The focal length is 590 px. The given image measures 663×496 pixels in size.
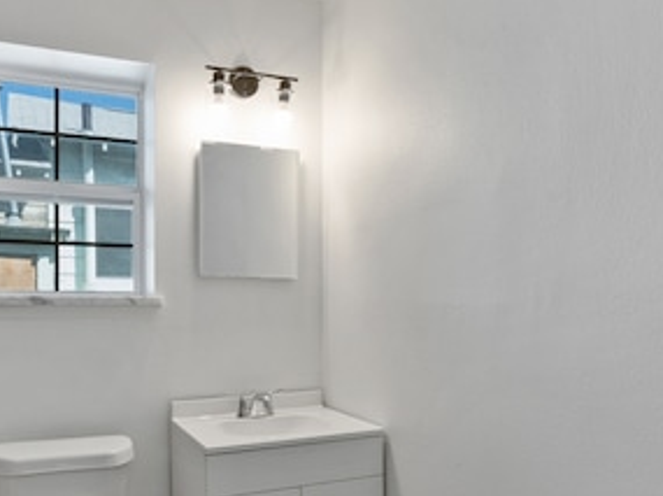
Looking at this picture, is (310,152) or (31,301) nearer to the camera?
(31,301)

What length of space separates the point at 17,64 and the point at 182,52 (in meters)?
0.59

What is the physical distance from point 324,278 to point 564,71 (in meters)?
1.20

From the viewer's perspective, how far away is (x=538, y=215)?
147 cm

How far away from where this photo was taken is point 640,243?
1.25 meters

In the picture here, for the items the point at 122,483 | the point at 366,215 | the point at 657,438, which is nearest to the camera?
the point at 657,438

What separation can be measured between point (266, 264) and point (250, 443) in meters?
0.75

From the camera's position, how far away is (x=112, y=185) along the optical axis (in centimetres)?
222

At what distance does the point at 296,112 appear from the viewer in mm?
2432

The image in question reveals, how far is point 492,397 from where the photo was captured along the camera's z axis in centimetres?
154

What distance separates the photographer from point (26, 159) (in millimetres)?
2117

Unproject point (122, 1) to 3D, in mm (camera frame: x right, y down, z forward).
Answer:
(-764, -855, 2161)

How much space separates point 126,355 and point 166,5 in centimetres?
128

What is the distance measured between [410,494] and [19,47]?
1.96 metres

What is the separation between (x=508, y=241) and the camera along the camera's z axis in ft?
5.07

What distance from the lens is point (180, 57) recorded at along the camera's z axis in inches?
88.0

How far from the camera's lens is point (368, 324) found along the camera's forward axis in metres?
2.07

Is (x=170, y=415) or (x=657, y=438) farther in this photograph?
(x=170, y=415)

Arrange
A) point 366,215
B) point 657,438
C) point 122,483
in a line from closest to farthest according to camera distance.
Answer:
1. point 657,438
2. point 122,483
3. point 366,215

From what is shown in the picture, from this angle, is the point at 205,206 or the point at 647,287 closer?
the point at 647,287

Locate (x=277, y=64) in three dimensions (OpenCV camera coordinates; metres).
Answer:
(-0.23, -0.69, 2.41)

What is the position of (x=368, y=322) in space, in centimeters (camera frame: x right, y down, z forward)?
(11, 28, 207)

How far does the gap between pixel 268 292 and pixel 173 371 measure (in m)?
0.48
